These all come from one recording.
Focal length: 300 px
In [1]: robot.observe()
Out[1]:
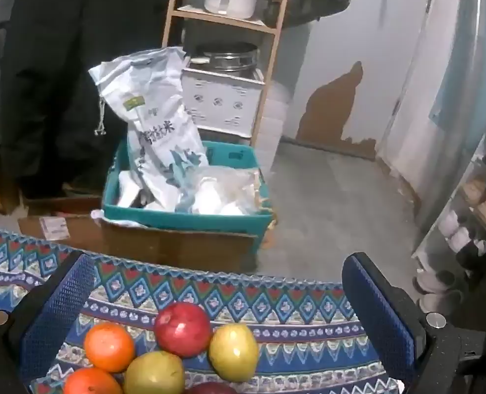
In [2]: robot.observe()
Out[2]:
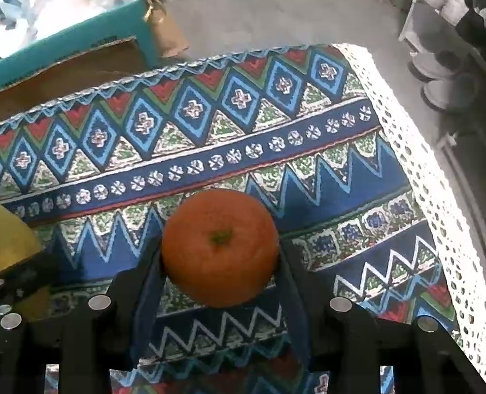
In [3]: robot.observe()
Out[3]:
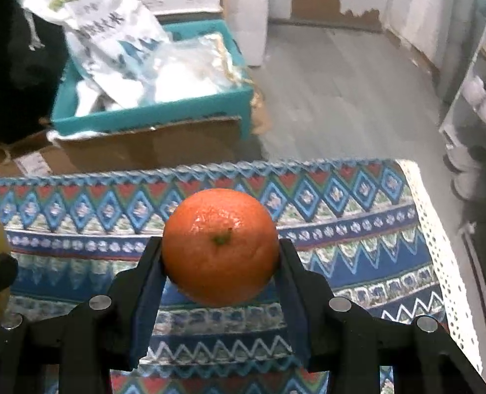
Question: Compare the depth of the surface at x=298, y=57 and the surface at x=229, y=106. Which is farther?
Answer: the surface at x=298, y=57

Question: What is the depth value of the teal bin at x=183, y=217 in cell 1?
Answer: approximately 59 cm

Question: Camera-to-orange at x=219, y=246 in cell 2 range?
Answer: approximately 10 cm

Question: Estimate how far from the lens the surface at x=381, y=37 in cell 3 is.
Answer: approximately 144 cm

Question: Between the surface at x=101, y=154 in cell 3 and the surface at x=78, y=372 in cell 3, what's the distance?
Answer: approximately 52 cm

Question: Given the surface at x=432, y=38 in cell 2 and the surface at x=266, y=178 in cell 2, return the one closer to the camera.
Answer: the surface at x=266, y=178 in cell 2

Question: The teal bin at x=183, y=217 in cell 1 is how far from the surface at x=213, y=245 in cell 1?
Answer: approximately 11 cm

